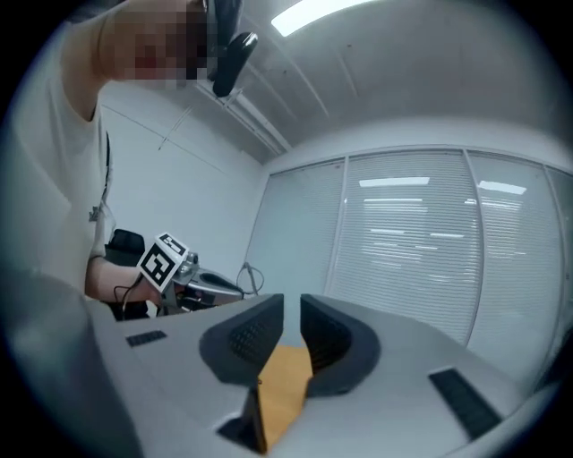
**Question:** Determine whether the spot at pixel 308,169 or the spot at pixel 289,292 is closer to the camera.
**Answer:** The spot at pixel 289,292.

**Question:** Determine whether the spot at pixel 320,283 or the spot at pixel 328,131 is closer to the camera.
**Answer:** The spot at pixel 320,283.

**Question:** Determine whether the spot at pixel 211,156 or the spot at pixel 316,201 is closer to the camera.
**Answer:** The spot at pixel 316,201.

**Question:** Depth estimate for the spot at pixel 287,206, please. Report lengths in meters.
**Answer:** 1.46 meters.

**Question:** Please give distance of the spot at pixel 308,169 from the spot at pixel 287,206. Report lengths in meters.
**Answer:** 0.48 meters.

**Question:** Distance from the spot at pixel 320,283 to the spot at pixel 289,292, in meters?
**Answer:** 0.32 meters.

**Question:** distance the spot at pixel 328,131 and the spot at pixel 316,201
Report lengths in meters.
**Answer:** 0.97 meters.

